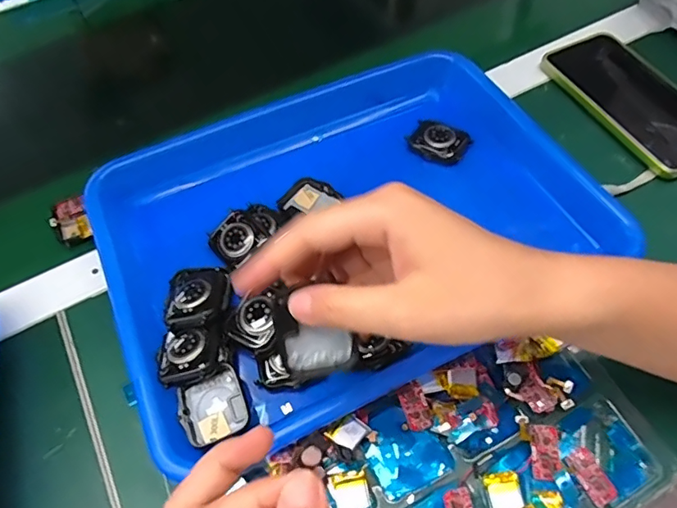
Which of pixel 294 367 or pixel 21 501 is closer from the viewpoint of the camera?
pixel 294 367

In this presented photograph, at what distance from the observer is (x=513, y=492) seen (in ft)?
0.93

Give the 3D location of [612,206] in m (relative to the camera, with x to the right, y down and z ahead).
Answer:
(0.185, -0.032, 0.341)

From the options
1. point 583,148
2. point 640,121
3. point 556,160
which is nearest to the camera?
point 556,160

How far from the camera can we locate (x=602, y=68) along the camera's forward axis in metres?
0.55

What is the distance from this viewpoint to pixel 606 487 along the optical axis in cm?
28.1

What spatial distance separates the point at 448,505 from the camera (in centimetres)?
27.9

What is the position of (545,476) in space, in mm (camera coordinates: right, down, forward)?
(116, 125, 284)

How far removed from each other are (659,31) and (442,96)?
23.6 cm

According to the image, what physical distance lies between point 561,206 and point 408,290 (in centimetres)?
21.5

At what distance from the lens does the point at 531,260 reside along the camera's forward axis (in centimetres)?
22.0

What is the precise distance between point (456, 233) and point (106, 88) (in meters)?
1.06

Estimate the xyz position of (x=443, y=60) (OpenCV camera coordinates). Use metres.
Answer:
(0.091, -0.168, 0.438)

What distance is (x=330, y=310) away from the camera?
0.714 feet

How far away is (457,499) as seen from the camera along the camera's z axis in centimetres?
28.0

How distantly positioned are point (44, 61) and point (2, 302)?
842mm

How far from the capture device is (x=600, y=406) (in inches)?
12.02

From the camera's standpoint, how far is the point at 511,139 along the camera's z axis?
39.4 cm

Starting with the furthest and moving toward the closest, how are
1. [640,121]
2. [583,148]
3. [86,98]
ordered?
1. [86,98]
2. [640,121]
3. [583,148]

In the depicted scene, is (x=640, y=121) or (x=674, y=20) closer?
(x=674, y=20)

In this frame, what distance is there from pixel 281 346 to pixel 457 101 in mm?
288

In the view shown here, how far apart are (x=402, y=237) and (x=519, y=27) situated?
100.2cm
